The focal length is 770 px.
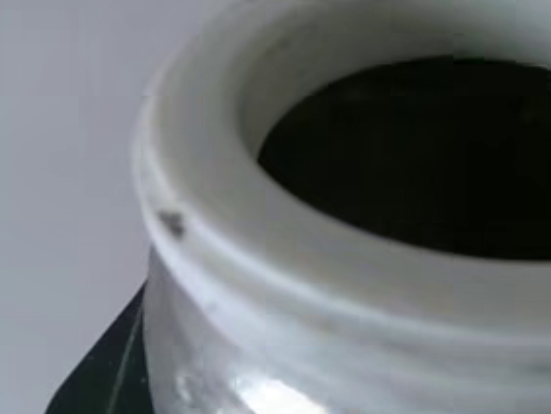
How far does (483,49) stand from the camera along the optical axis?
0.210 ft

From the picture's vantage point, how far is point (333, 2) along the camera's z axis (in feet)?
0.202

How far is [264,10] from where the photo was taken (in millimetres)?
63

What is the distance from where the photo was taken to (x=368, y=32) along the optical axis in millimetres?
63

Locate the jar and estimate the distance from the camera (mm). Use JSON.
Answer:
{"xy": [483, 366], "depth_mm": 55}

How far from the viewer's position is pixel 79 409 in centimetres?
6.5

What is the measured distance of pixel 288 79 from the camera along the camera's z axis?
0.206 feet

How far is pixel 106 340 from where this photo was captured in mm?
70

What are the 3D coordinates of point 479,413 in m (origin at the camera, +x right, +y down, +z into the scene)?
(0.015, 0.015, 0.056)

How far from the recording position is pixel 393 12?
62 millimetres

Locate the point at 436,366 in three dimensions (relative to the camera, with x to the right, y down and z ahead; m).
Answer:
(0.012, 0.012, 0.056)
